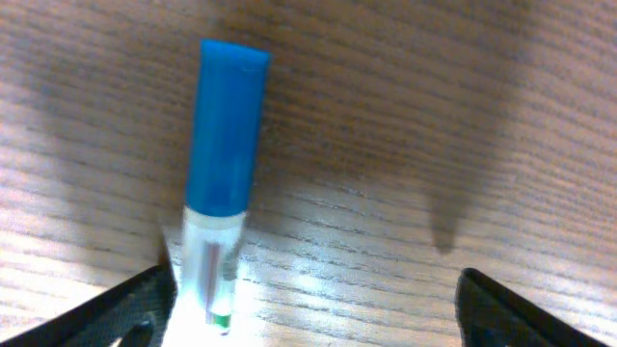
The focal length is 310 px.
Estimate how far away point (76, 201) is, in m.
0.083
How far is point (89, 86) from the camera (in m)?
0.073
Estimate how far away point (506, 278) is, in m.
0.114
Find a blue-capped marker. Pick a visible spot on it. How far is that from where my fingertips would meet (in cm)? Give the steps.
Where the fingertips would meet: at (307, 284), depth ≈ 9.5 cm
Blue-capped marker: at (234, 64), depth ≈ 6.4 cm
Ahead = object depth - fingertip depth = 6.4 - 9.5 = -3.1 cm
Right of the fingertips ≈ -1.5 cm
Down from the fingertips ≈ -5.6 cm
Total distance = √(ahead² + right² + down²) = √((-3.1)² + (-1.5)² + (-5.6)²) = 6.6 cm
